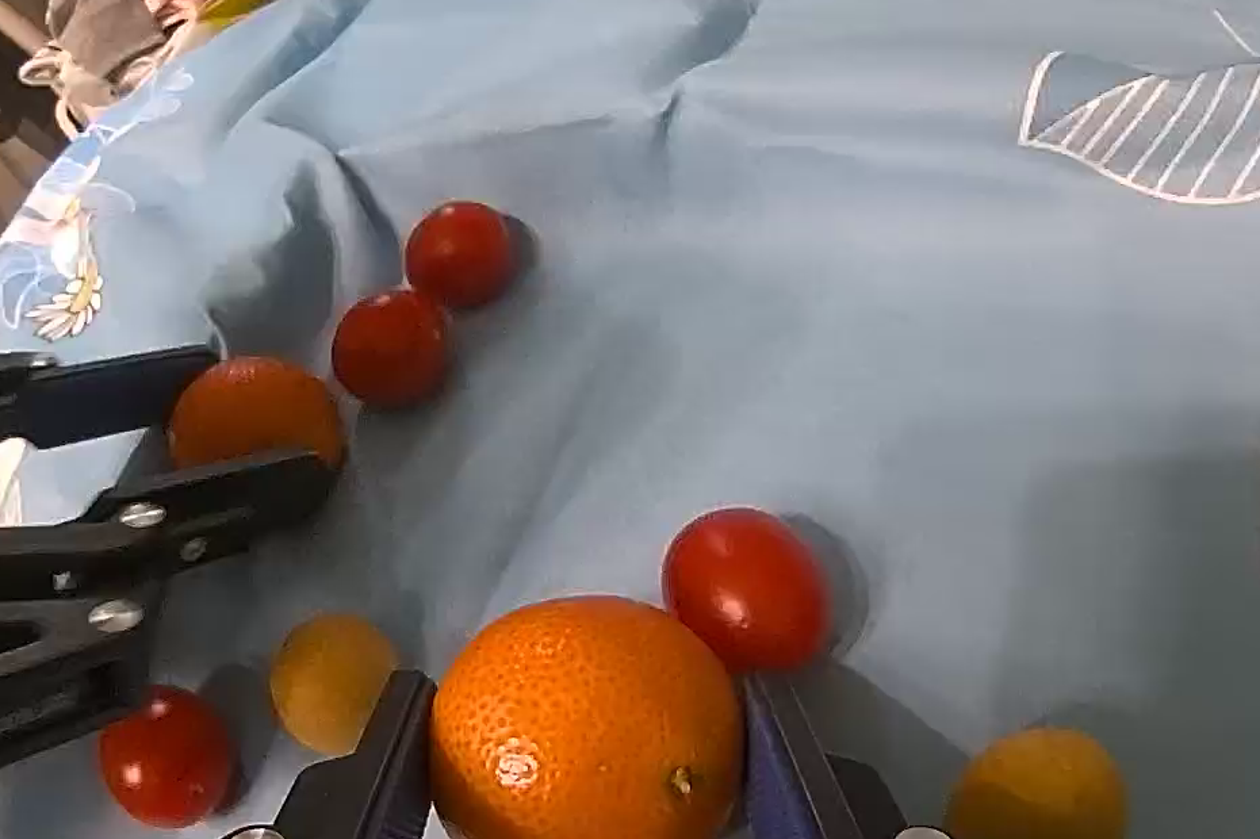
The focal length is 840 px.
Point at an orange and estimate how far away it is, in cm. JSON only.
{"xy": [583, 723], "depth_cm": 9.7}
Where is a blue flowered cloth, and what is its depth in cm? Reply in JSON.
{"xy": [1110, 198], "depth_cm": 14.2}
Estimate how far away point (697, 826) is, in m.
0.098
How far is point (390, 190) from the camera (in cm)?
22.8
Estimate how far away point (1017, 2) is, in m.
0.196
